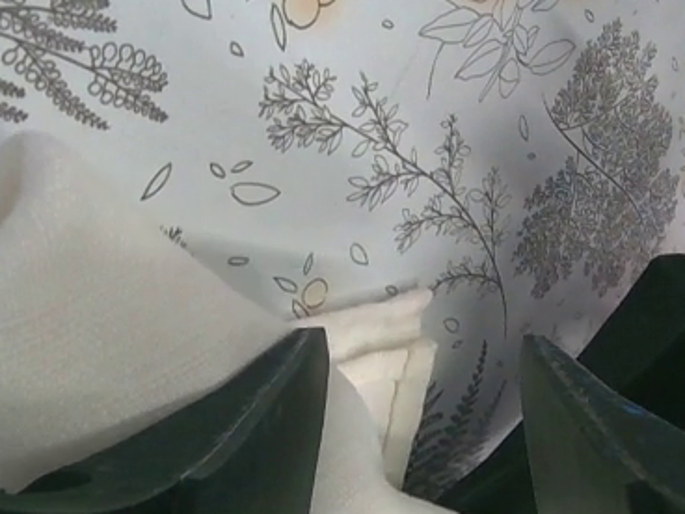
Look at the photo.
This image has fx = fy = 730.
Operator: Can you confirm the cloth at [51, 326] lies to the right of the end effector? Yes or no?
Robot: no
